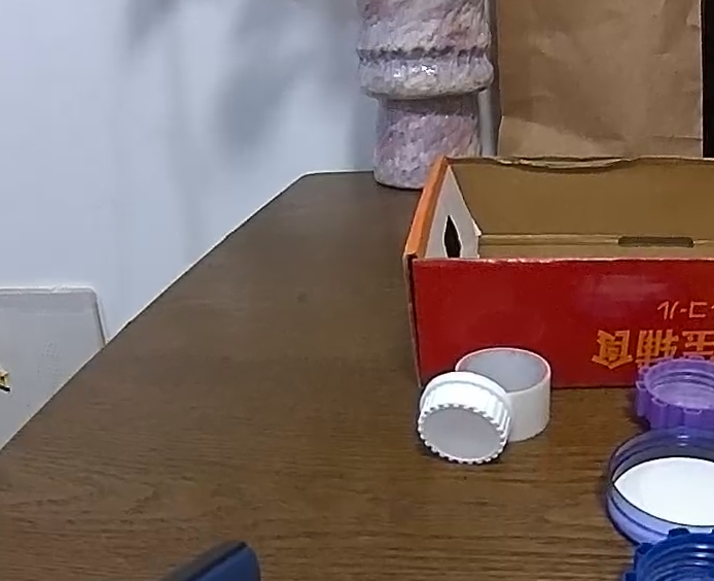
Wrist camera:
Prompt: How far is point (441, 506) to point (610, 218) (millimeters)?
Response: 340 millimeters

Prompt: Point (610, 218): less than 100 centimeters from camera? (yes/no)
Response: yes

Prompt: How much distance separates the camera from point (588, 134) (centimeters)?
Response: 73.8 centimeters

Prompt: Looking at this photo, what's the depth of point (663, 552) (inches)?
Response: 9.1 inches

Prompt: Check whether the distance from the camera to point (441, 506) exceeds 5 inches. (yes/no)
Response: yes

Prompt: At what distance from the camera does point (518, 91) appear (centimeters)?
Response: 76.7 centimeters

